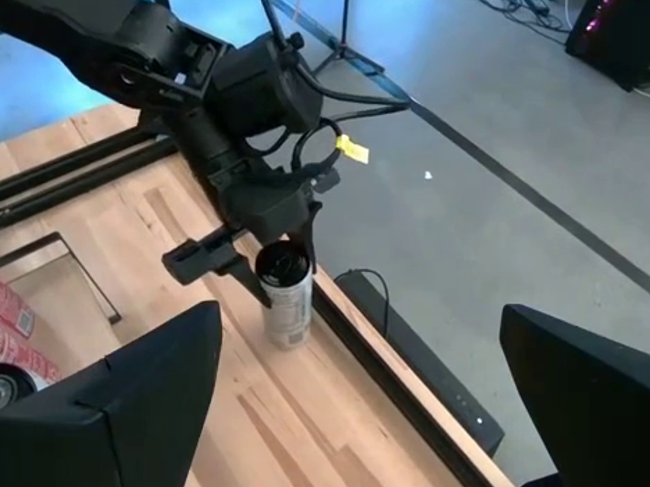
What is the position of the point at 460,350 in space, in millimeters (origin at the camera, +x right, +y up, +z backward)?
(445, -351, -1468)

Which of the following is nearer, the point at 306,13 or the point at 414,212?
the point at 414,212

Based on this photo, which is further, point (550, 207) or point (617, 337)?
point (550, 207)

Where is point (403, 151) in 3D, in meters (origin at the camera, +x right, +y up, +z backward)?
(0.351, 0.409, -1.999)

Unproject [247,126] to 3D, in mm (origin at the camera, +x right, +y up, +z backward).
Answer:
(-61, 93, -357)

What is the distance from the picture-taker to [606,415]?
7.2 centimetres

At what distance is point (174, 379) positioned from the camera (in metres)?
0.078

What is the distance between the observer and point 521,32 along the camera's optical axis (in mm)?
2647

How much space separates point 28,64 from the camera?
2314 millimetres

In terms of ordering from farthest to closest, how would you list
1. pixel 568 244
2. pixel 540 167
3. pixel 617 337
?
pixel 540 167, pixel 568 244, pixel 617 337

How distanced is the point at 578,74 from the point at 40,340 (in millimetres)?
2793

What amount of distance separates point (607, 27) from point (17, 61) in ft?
10.135

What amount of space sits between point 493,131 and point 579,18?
98.2 cm

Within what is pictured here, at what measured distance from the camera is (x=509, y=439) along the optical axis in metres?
1.314

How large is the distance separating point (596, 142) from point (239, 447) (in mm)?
2233

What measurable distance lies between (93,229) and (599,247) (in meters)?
1.773

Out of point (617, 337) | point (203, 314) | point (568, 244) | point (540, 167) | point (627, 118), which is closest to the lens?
point (203, 314)

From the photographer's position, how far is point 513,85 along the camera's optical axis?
2327 mm

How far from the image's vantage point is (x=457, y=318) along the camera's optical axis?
1.534m

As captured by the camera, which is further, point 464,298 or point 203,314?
point 464,298

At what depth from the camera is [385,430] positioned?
1.642ft

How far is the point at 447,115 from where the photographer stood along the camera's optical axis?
216.2cm

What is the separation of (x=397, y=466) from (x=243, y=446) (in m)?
0.167
